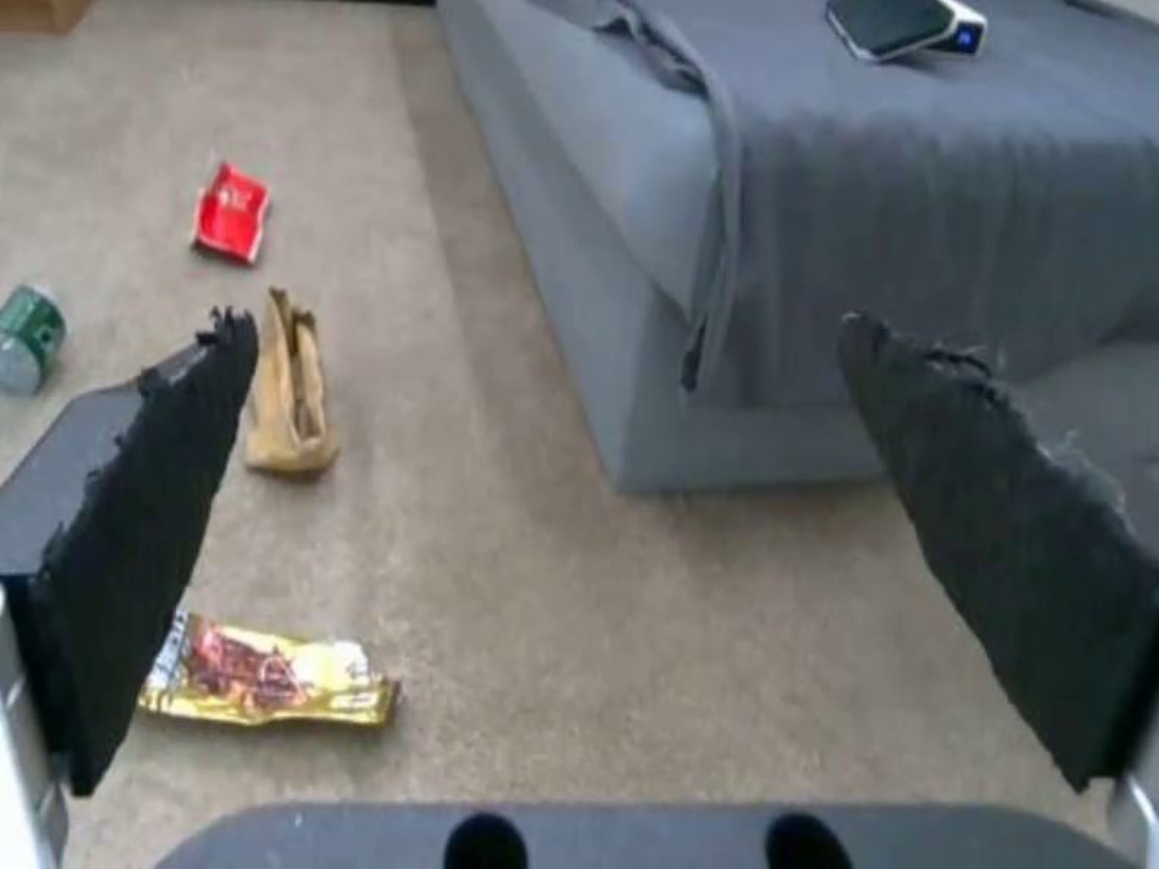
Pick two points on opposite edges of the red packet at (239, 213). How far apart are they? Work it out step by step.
Physical span ≈ 8.7 cm
Edge pixels: (198, 199), (263, 221)
Span in the image = sqrt((263 - 198)^2 + (221 - 199)^2) = 69 px
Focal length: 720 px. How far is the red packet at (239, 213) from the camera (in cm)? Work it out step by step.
Distance from the camera = focal length * physical span / span in the image = 720 * 8.7 / 69 = 90.8 cm
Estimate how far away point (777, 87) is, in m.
0.52
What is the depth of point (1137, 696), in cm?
7.9
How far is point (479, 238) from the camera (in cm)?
102.4
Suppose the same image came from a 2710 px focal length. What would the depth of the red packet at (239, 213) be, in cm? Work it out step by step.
Distance from the camera = focal length * physical span / span in the image = 2710 * 8.7 / 69 = 341.7 cm
